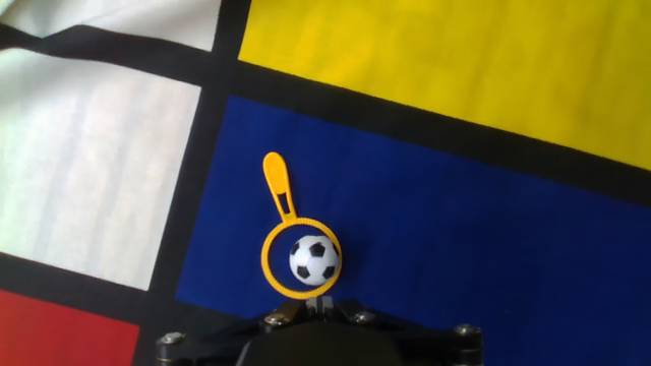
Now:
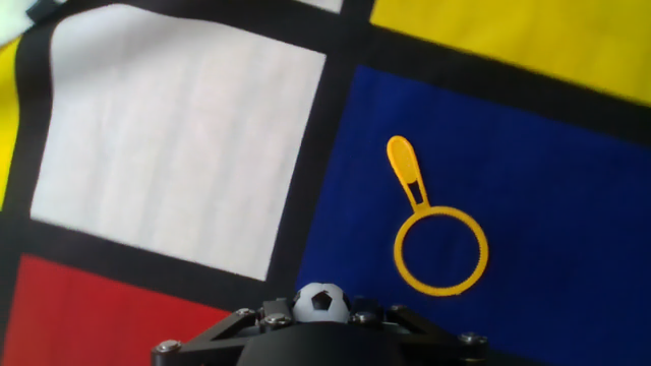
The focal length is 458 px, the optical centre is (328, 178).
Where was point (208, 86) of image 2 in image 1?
[97, 115]
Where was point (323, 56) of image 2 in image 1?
[199, 88]
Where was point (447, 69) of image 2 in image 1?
[305, 98]
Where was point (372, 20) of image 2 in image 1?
[241, 58]
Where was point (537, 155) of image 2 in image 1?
[386, 169]
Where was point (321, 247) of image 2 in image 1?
[201, 257]
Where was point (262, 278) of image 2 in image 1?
[146, 288]
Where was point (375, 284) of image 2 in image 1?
[250, 289]
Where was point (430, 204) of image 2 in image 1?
[297, 215]
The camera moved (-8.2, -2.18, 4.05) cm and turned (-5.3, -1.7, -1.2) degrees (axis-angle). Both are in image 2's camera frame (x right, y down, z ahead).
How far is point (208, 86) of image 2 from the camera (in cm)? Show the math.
In image 1: (97, 115)
Lens distortion: small
Without the rotation = (97, 115) rotated by (5.3, 1.7, 1.2) degrees = (112, 68)
Disparity in x = 112 - 208 = -96 px
Pixels from centre = 112 - 328 = -216 px
Depth = (focal length * move right - pixels from centre * move ahead) / disparity = (458 * (-8.2) - (-216) * 4.05) / (-96) = (-3755.6 - (-874.8)) / (-96) = -2880.8 / (-96) = 30.0 cm
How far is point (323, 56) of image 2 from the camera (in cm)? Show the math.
In image 1: (199, 88)
Lens distortion: small
Without the rotation = (199, 88) rotated by (5.3, 1.7, 1.2) degrees = (213, 41)
Disparity in x = 213 - 323 = -110 px
Pixels from centre = 213 - 328 = -115 px
Depth = (focal length * move right - pixels from centre * move ahead) / disparity = (458 * (-8.2) - (-115) * 4.05) / (-110) = (-3755.6 - (-465.75)) / (-110) = -3289.85 / (-110) = 29.9 cm
